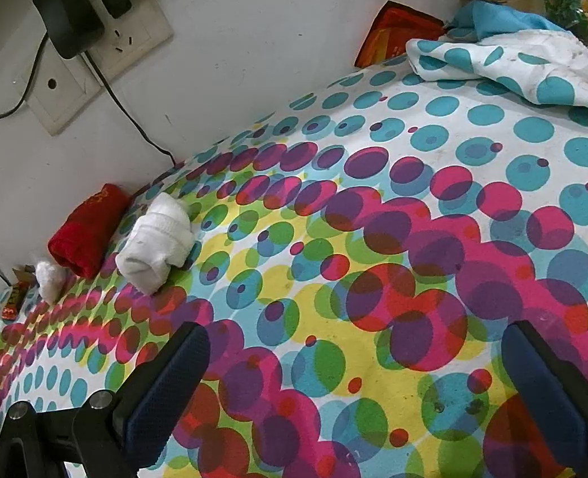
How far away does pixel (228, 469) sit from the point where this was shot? 0.126 meters
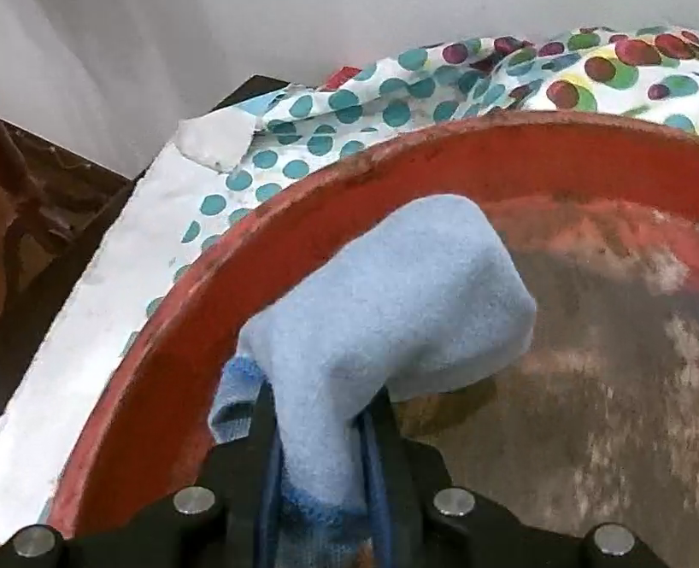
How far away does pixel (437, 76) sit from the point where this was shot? 0.393 meters
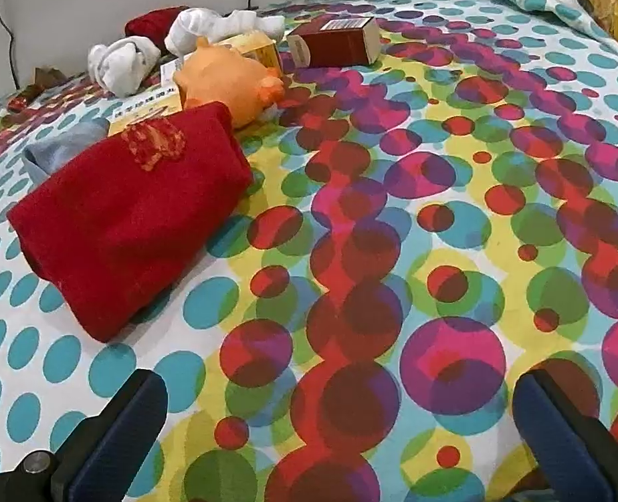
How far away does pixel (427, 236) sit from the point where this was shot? 0.157 meters
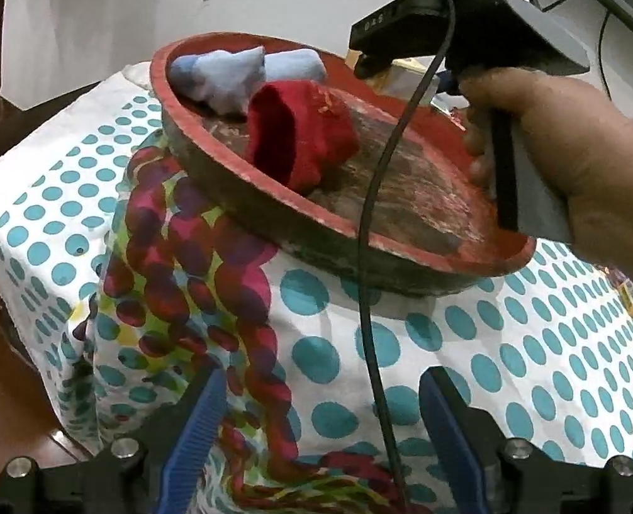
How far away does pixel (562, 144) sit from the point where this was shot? 0.134 meters
